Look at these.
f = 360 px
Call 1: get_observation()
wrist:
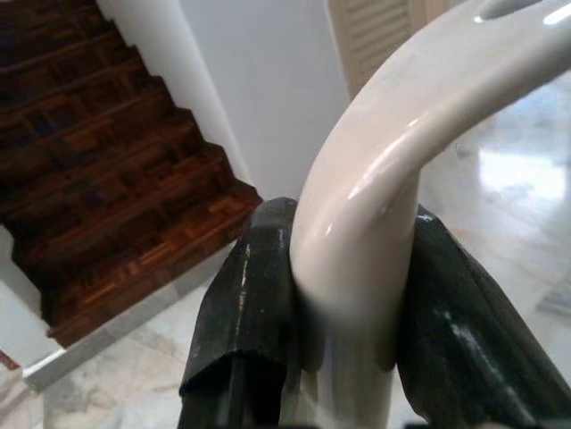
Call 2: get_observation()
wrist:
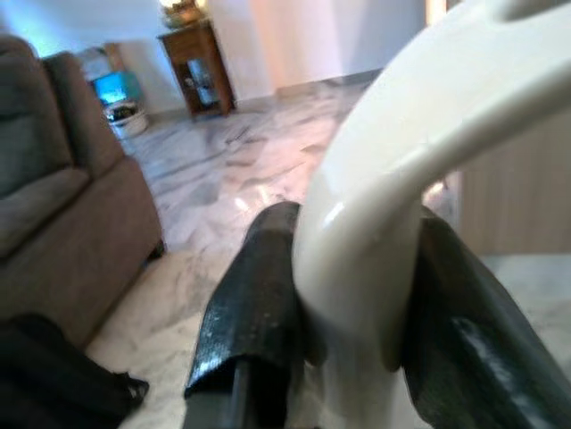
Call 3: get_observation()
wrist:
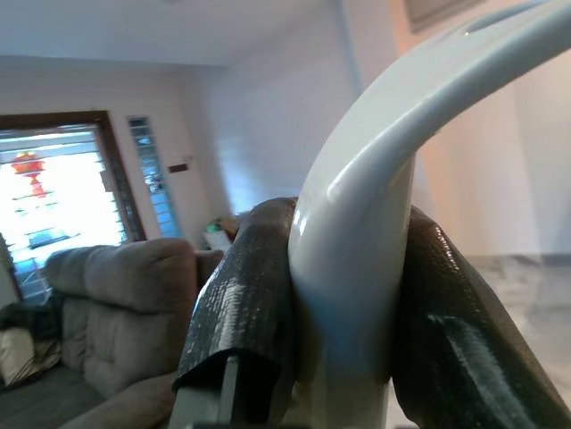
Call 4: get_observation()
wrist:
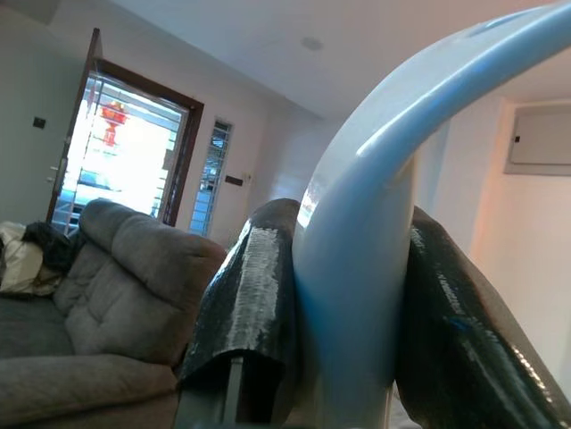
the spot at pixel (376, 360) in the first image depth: 6.7 centimetres
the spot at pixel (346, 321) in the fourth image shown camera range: 6.2 centimetres
